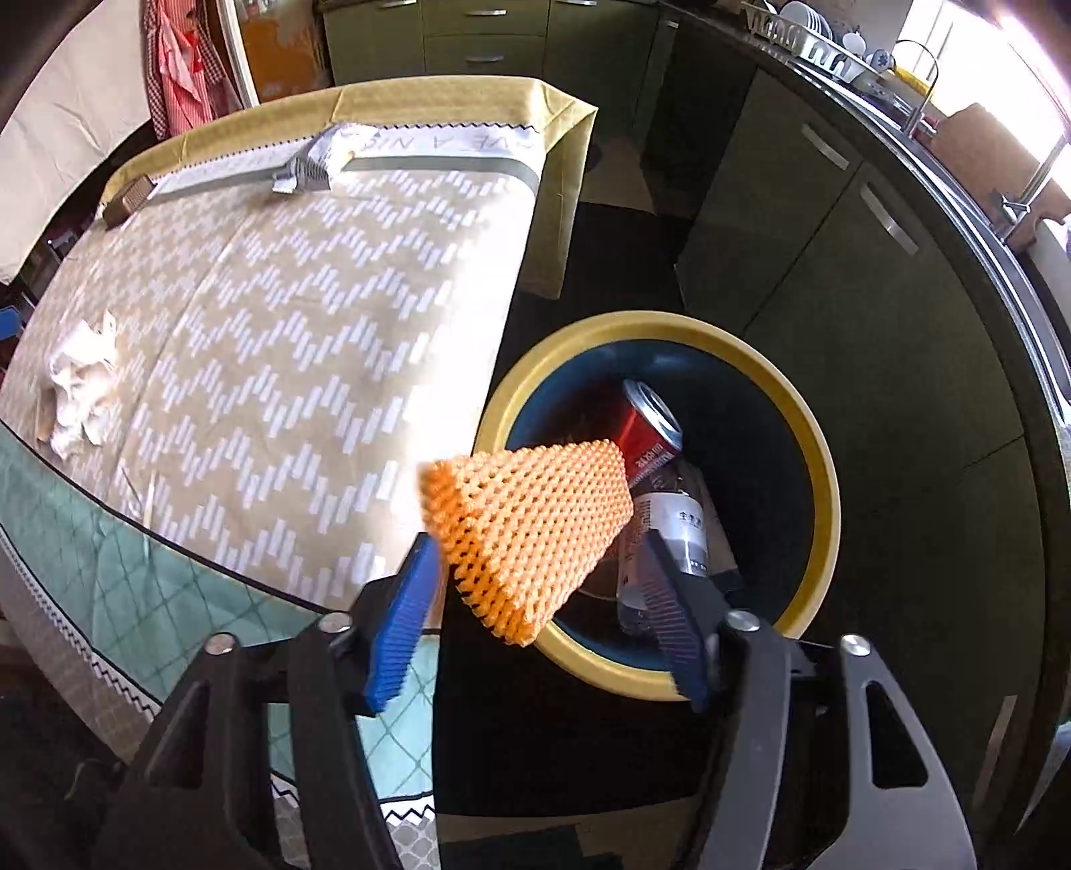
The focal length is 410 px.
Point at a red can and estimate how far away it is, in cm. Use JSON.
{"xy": [644, 427], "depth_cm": 25.7}
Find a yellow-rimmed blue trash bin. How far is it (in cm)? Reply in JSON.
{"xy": [756, 442], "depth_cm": 27.0}
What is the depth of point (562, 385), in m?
0.264
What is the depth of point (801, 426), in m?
0.236
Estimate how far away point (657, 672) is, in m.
0.178
